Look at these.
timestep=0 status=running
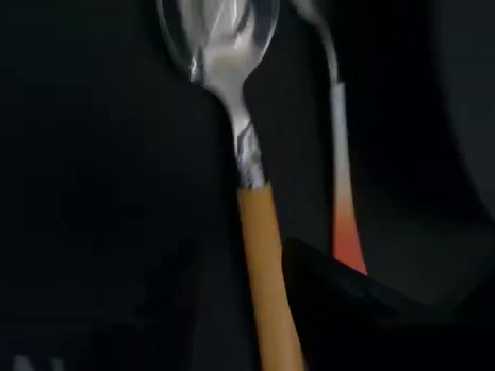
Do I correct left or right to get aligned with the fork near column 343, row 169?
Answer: right
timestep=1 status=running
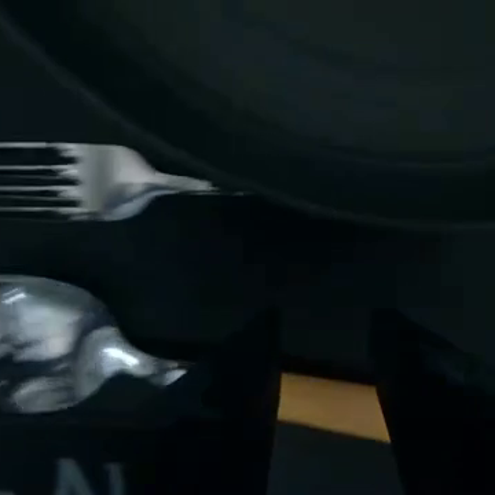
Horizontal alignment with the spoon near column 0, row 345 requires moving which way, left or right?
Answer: left
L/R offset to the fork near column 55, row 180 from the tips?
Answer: 78mm to the left
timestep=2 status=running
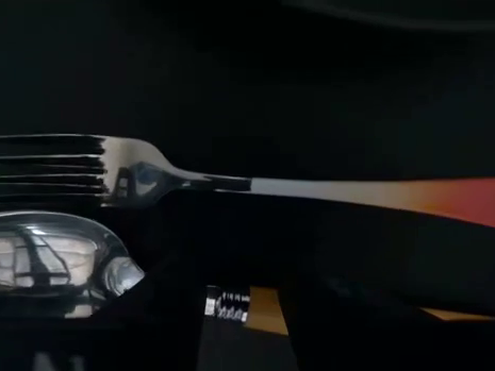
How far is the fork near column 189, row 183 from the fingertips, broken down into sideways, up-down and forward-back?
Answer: 18mm to the left; 22mm up; 5mm forward
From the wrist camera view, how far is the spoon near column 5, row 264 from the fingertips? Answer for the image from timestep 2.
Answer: 76mm
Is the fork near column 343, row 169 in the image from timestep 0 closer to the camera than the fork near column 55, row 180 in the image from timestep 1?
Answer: nope
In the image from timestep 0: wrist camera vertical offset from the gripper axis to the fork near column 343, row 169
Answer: 15mm up
